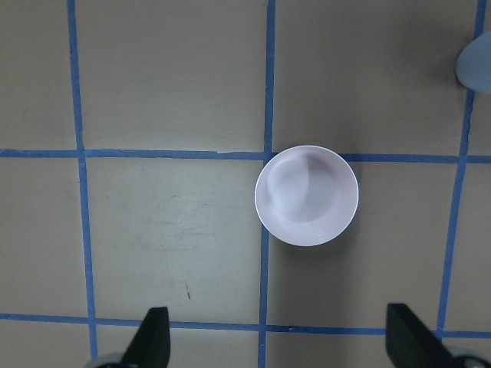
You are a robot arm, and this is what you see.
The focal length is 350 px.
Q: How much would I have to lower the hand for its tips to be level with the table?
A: The drop is 29.9 centimeters.
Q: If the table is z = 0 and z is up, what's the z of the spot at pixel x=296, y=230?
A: Its height is 1.9 centimeters.
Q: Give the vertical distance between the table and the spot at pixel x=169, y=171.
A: Its height is 0.0 centimeters.
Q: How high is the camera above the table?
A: It's 44.7 centimeters up.
